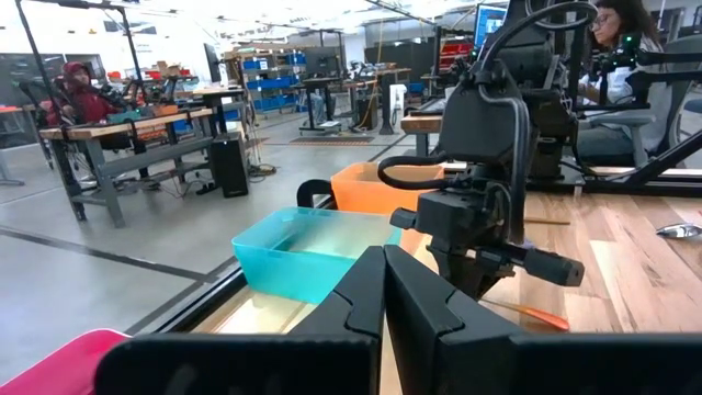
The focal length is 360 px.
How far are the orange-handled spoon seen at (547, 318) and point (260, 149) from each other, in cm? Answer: 515.4
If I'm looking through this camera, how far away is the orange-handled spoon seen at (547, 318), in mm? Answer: 338
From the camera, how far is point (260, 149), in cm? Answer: 518.2
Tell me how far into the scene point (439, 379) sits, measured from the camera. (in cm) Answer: 6.0
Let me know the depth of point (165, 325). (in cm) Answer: 35.9
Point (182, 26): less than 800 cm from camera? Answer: yes
